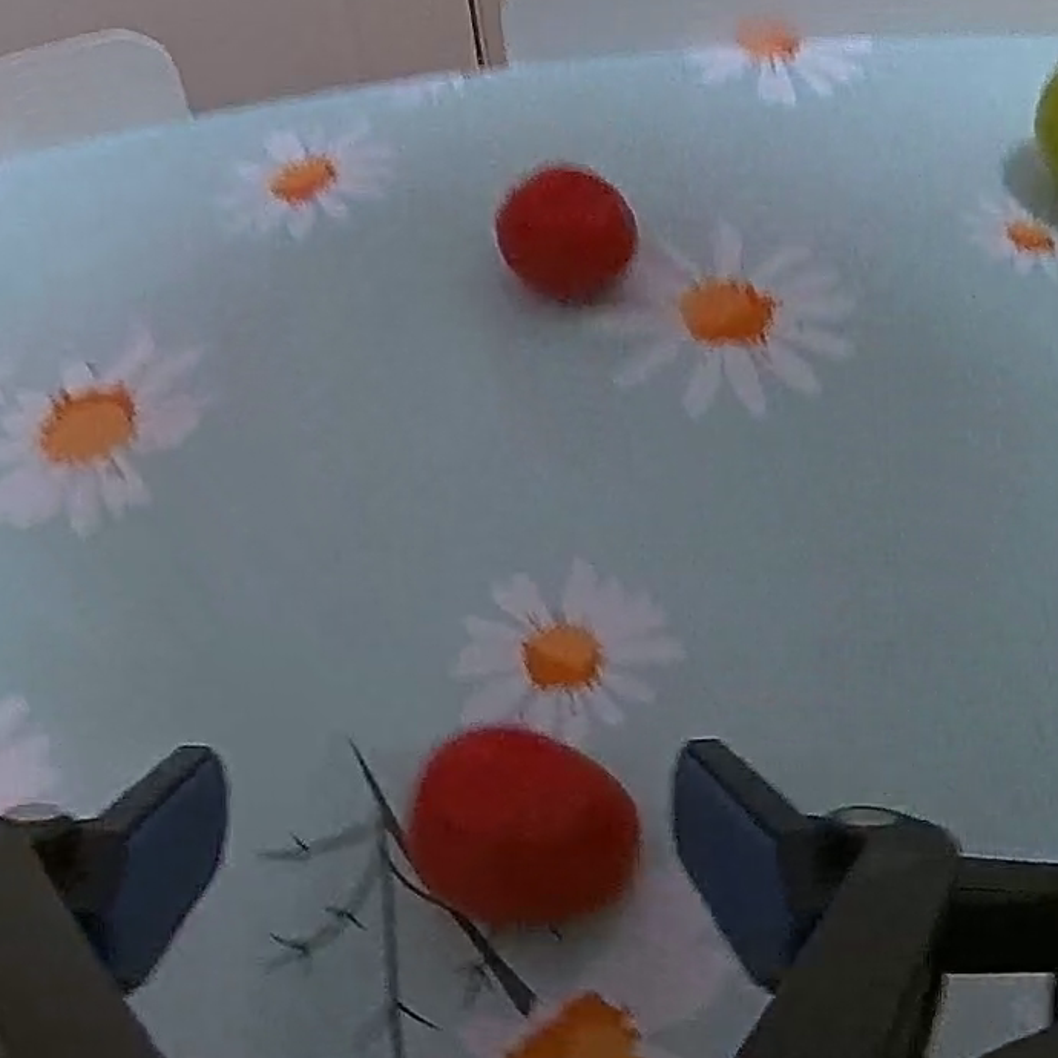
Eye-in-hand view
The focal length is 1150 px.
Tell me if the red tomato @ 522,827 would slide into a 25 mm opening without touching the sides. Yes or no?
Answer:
No.
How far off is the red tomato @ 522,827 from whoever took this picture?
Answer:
164 mm.
